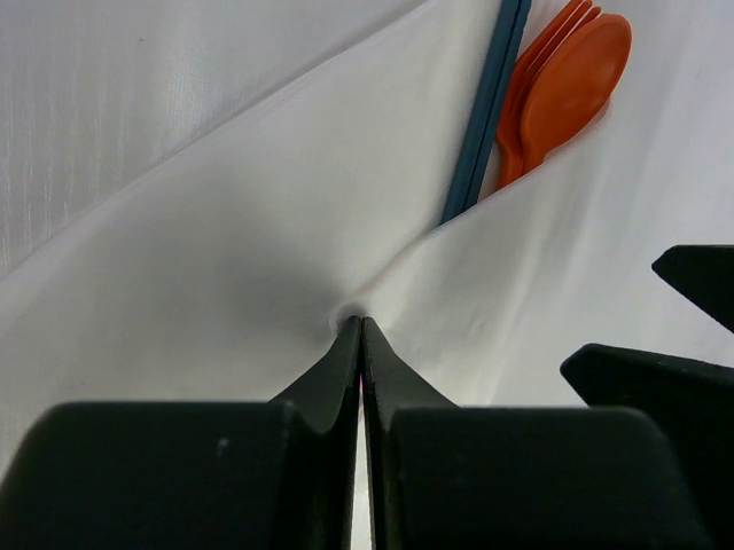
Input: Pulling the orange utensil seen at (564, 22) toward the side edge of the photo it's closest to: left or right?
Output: right
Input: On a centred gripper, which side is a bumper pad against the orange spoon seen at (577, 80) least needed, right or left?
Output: left
